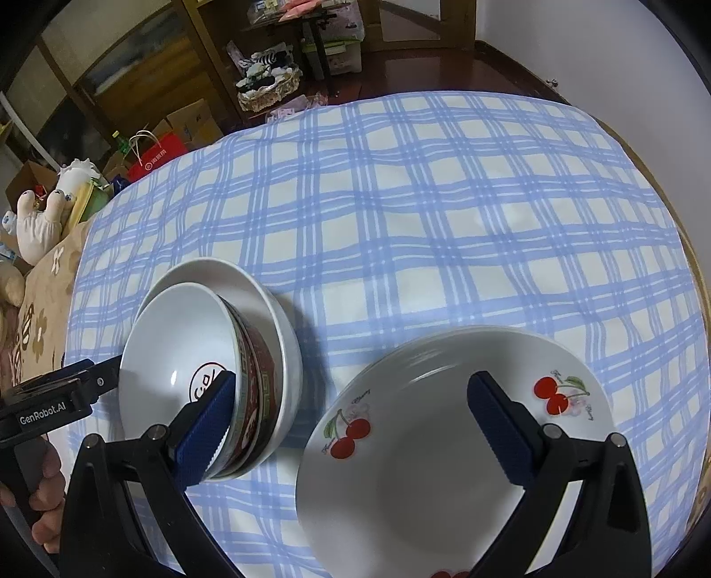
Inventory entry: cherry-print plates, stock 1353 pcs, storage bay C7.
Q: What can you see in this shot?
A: A cherry-patterned plate, nested bowls, a checked tablecloth, a black gripper, a hand, a red bag, a stuffed toy and some background clutter.
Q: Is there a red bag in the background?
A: Yes, there's a red bag with a white handle at the upper left, beyond the table.
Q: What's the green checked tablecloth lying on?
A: The checked tablecloth is blue and white, not green, and it's spread over a table.
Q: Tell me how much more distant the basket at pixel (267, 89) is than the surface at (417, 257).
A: 25.0 inches
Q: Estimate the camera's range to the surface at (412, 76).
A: 42.2 inches
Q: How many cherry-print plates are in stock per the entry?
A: The entry lists 1353 pcs in stock.
